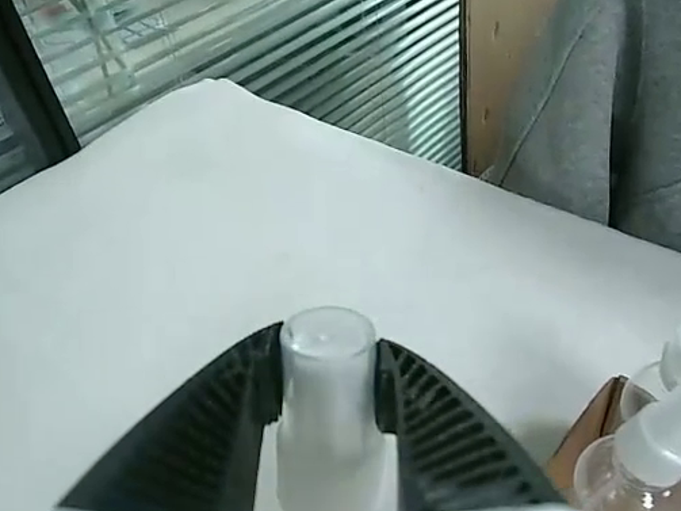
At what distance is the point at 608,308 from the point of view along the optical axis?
394mm

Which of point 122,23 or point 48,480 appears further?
point 122,23

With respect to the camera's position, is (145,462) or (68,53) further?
(68,53)

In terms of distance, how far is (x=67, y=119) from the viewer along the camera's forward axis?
0.593m

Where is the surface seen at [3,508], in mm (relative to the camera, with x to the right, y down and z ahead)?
(-186, 140, 342)

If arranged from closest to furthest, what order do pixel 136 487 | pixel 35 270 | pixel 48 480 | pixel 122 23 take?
pixel 136 487 → pixel 48 480 → pixel 35 270 → pixel 122 23

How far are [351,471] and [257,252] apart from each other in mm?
341

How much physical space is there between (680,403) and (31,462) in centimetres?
34.1

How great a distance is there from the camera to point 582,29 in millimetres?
445

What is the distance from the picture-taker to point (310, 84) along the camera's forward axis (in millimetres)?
952

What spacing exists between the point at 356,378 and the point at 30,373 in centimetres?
35.4

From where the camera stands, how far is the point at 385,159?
1.762ft

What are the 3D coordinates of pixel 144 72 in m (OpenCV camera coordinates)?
(-0.228, -0.212, 0.713)

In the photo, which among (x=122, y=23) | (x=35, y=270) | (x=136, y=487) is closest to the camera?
(x=136, y=487)

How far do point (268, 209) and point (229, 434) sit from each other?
411 mm

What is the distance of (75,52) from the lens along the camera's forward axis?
0.642 meters

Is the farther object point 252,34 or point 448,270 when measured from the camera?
point 252,34

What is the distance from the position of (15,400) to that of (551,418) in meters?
0.329

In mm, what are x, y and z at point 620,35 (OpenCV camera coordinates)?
(203, -159, 439)

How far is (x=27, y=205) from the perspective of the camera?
545 mm

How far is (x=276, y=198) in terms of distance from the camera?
0.513 m

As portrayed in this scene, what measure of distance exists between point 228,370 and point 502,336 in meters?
0.296

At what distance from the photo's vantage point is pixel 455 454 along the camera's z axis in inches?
3.71
